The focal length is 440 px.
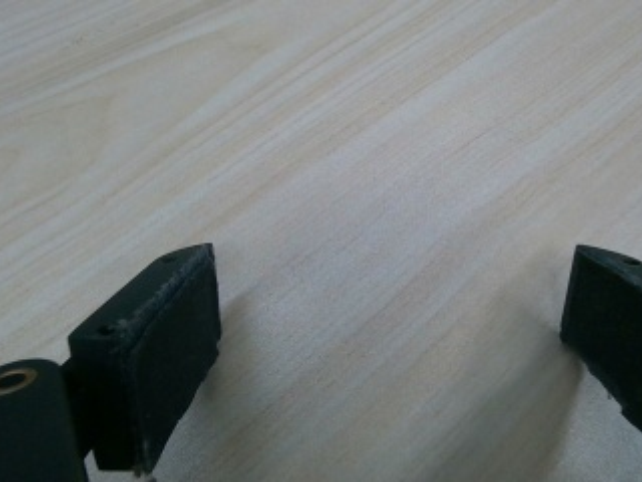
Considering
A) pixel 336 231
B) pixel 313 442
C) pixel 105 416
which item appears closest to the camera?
pixel 105 416

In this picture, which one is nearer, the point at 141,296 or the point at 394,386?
the point at 141,296

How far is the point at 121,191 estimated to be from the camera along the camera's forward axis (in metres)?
0.131

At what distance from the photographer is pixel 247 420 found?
10.1cm

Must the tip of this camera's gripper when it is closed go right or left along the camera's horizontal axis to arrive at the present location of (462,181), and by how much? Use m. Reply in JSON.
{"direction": "right", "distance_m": 0.023}

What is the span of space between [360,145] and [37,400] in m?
0.102

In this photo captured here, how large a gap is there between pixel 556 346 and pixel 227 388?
80mm

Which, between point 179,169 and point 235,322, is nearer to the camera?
point 235,322

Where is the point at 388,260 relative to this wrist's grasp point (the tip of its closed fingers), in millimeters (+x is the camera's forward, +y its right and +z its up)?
(3, 0, 2)

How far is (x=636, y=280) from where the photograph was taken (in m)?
0.070

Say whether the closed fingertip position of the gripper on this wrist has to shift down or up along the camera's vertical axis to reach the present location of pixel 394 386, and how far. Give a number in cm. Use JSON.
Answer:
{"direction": "down", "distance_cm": 2.7}

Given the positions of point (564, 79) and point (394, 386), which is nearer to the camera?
point (394, 386)

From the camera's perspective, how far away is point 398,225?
12.0 cm

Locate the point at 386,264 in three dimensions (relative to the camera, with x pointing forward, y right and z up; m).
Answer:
(0.115, 0.017, -0.006)

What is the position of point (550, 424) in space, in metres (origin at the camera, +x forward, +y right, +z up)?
(0.095, 0.052, -0.042)

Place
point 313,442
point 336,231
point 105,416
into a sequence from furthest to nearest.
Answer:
1. point 336,231
2. point 313,442
3. point 105,416

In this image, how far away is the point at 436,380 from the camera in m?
0.101

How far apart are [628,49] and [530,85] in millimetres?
42

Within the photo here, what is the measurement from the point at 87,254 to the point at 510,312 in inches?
4.46

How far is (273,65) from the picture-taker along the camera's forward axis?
15.1 centimetres

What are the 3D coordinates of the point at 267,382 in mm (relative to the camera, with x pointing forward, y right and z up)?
(104, -12, -33)

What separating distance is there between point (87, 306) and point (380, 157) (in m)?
0.089

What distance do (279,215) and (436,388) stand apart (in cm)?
6.1

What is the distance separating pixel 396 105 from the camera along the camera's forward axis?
0.140 m

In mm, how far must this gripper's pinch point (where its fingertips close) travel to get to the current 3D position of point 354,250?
12

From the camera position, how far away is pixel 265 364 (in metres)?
0.106

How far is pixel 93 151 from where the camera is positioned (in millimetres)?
139
